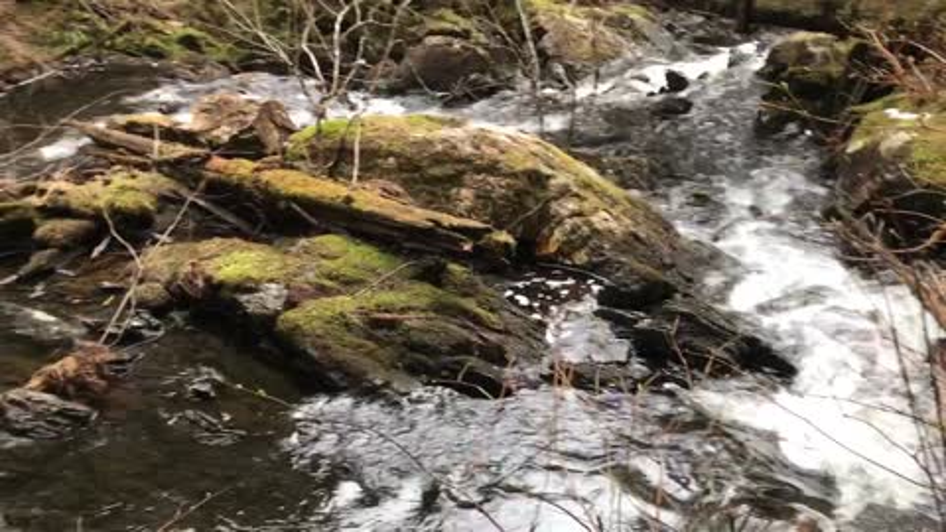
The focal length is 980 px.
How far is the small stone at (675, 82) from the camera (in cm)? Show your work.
Edges: (661, 90), (689, 81)
Real span ≈ 36.0 cm
Span in the image = √((689 − 661)² + (90 − 81)²) = 29 px
Distance from the camera = focal length × real span ÷ span in the image = 980 × 36.0 ÷ 29 = 1216.6 cm
